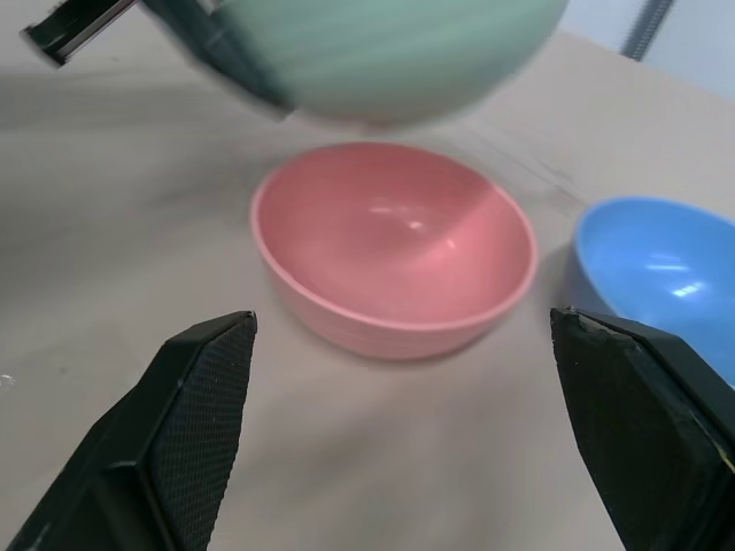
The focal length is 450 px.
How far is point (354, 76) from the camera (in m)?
0.15
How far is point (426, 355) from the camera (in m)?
0.20
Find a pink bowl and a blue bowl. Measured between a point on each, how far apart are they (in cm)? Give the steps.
Pink bowl: at (391, 263), depth ~ 25.8 cm
Blue bowl: at (656, 276), depth ~ 25.4 cm
Offset in the image plane ~ 15.1 cm
Depth offset = 25.8 - 25.4 = 0.4 cm
Straight-line distance = sqrt(offset in the image plane**2 + depth offset**2) = sqrt(15.1**2 + 0.4**2) = 15.1 cm
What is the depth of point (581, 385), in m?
0.09
